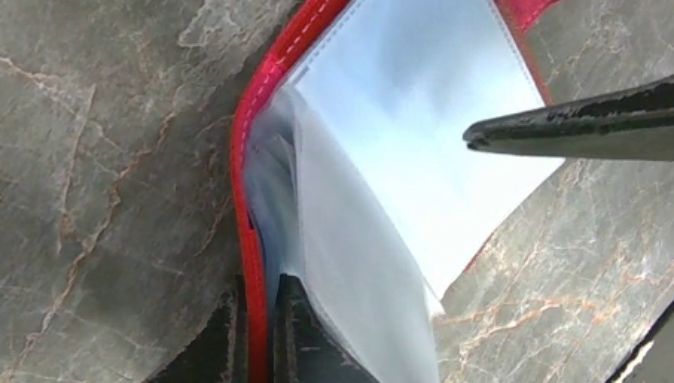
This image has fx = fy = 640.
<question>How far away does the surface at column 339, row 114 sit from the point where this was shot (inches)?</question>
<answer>6.4 inches</answer>
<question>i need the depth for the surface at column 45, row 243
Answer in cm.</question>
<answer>12.9 centimetres</answer>
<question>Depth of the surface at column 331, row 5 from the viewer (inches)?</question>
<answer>6.0 inches</answer>
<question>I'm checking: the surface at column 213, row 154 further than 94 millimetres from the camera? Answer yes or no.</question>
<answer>Yes</answer>
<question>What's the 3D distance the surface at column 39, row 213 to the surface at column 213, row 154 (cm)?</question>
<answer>4.0 centimetres</answer>
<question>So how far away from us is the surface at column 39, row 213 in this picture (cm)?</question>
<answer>12.6 centimetres</answer>
